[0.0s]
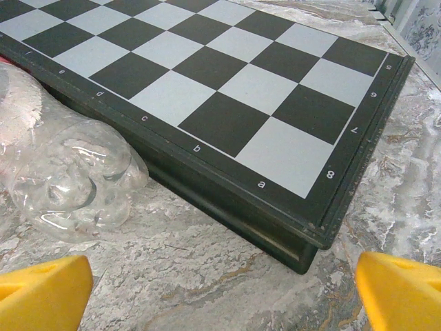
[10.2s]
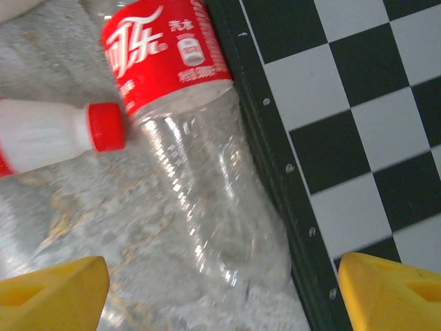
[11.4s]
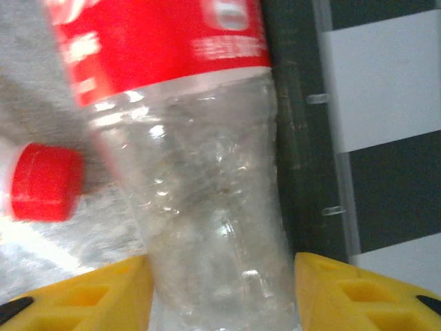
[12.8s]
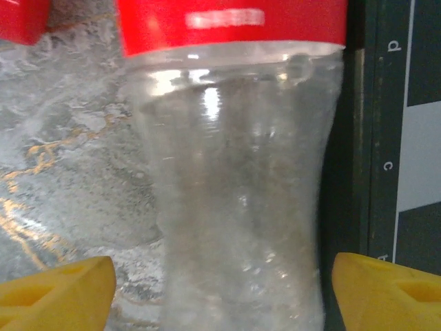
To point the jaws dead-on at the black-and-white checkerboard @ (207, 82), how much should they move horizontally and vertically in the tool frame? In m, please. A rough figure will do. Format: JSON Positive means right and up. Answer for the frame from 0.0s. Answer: {"right_m": -0.01, "up_m": 0.05}
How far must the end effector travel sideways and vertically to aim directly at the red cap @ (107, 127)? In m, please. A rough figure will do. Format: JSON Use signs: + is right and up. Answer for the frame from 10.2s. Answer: {"right_m": -0.07, "up_m": 0.03}
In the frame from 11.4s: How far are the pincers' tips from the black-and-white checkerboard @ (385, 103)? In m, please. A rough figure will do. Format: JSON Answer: {"result_m": 0.08}
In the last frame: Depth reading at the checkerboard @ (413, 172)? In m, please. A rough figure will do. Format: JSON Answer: {"result_m": 0.10}
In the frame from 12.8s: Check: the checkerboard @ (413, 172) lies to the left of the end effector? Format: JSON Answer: {"result": false}
